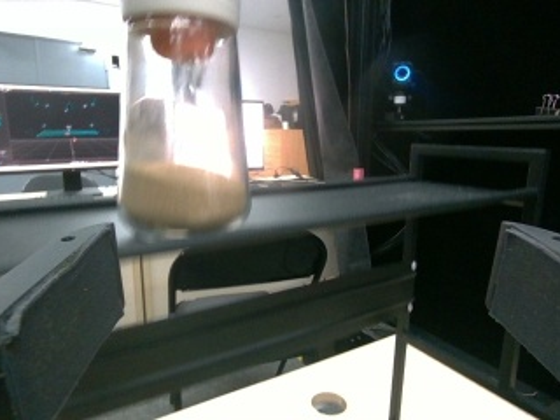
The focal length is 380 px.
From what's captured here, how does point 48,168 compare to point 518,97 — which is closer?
point 518,97

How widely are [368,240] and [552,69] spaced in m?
0.865

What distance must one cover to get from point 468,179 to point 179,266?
1042mm

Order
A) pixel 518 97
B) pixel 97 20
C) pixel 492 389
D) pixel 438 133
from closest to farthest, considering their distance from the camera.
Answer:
pixel 492 389 < pixel 518 97 < pixel 438 133 < pixel 97 20

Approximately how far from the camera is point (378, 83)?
1555mm

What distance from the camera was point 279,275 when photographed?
1146 mm

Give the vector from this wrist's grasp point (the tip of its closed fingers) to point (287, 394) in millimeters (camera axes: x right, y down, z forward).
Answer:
(5, 257, 428)

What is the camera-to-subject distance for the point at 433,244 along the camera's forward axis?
1519 millimetres

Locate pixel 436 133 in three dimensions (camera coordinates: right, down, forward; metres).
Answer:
(0.570, -0.278, 1.406)

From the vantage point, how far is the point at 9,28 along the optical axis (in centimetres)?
286.5

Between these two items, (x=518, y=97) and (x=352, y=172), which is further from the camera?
(x=352, y=172)

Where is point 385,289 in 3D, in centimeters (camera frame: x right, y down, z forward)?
(10.3, 7.8, 37.5)

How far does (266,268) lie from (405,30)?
1.093m

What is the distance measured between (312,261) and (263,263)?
0.169m

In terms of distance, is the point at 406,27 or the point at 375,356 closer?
the point at 375,356

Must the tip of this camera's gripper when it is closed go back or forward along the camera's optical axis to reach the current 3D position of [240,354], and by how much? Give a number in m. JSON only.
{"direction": "forward", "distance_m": 0.180}

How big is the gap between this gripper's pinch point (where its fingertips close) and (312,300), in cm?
22.6

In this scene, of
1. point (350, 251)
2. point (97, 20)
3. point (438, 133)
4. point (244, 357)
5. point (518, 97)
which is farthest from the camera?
point (97, 20)

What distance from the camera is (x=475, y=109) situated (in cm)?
130.1

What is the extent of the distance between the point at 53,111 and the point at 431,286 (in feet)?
5.581

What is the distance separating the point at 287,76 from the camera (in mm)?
3827

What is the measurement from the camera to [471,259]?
1402mm

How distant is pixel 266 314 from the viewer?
301mm

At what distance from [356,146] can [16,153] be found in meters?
1.380

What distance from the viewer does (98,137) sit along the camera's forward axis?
1.642m

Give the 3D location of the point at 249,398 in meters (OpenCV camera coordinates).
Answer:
(-0.044, 0.267, 0.534)

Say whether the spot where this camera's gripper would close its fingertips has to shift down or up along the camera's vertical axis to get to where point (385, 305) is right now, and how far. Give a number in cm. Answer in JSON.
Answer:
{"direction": "down", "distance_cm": 8.7}
